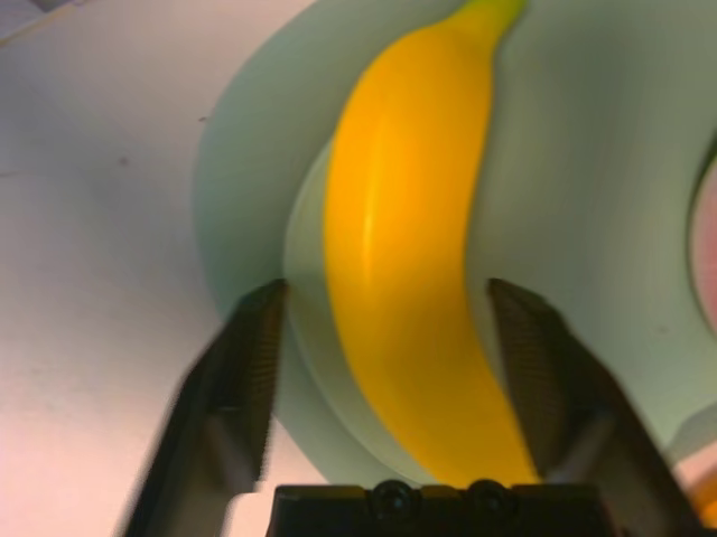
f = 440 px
viewer distance to the spot at [148, 440]	155 mm.
spatial distance the spot at [573, 114] to the spot at [300, 253]	105 mm.
farther target (the spot at [576, 425], the spot at [84, 95])	The spot at [84, 95].
the spot at [573, 114] z distance from camera	151 mm.
the spot at [164, 244] distance from lens	136 mm.
the spot at [300, 253] z distance from camera	143 mm.
the spot at [169, 365] z-depth	148 mm.
Euclidean distance the spot at [169, 365] to the spot at [148, 440]	31 mm.
